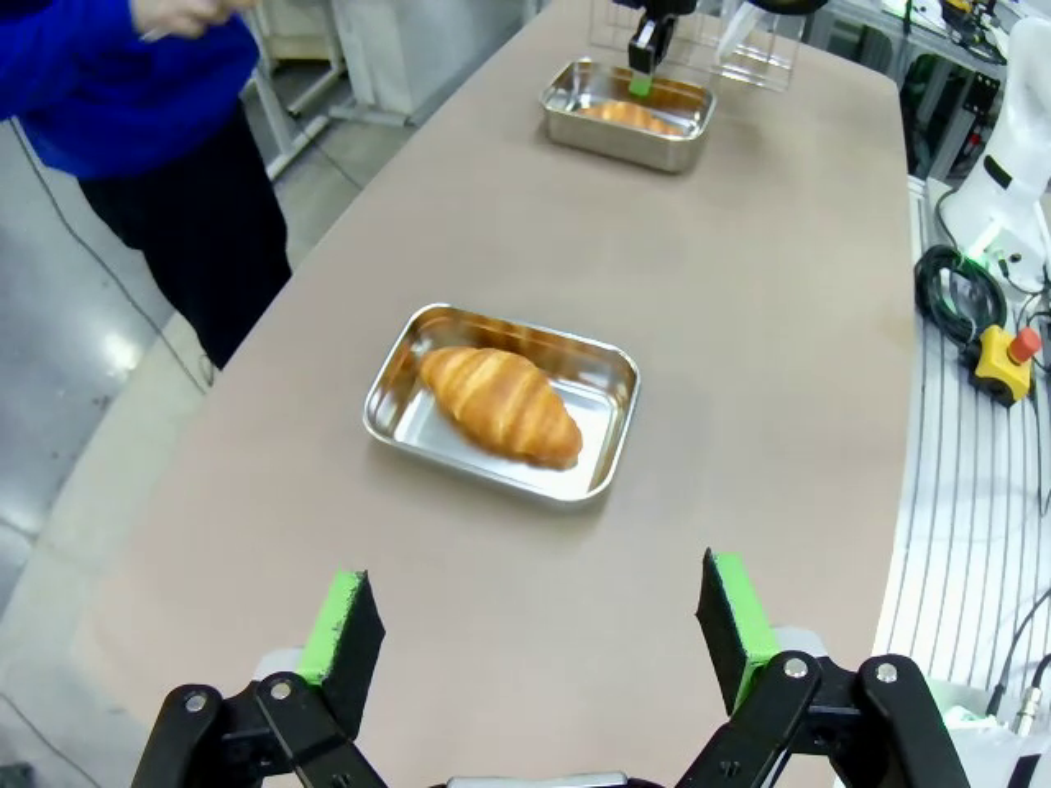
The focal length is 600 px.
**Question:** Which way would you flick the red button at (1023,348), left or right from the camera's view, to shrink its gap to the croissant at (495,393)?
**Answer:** Left

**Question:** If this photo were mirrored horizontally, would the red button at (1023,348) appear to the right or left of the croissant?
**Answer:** Left

